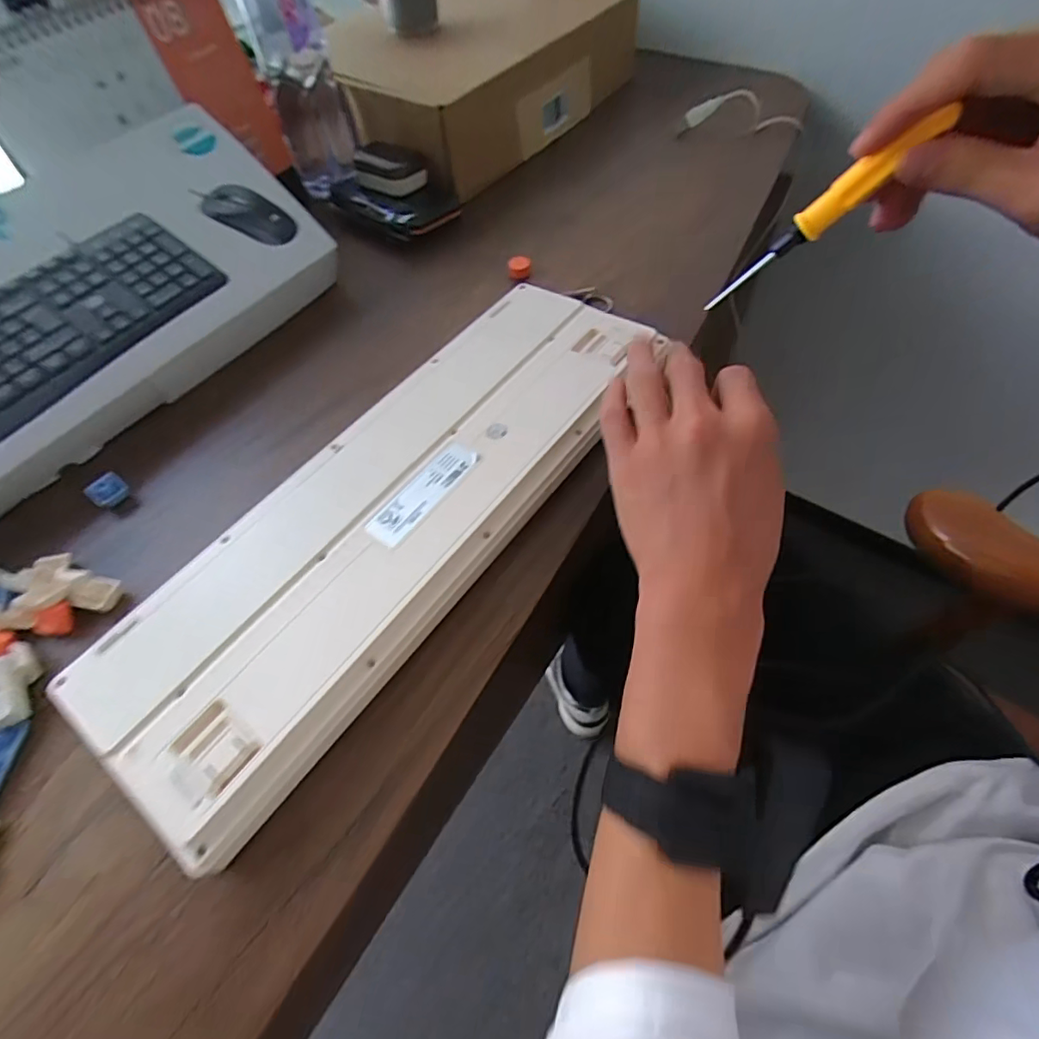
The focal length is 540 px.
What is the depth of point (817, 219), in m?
0.267
